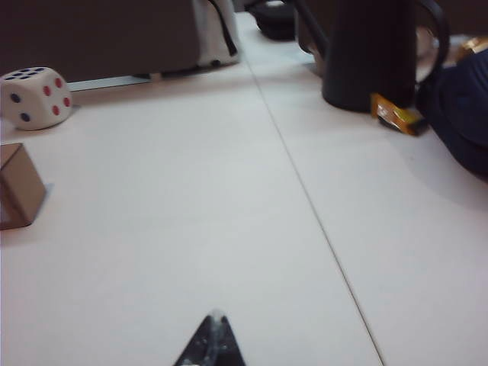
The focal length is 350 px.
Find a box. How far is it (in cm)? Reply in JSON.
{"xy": [23, 190], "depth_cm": 36.0}
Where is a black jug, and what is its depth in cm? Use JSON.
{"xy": [368, 53], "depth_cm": 48.7}
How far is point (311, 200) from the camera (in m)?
0.361
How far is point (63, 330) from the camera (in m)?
0.256
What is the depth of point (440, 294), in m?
0.258
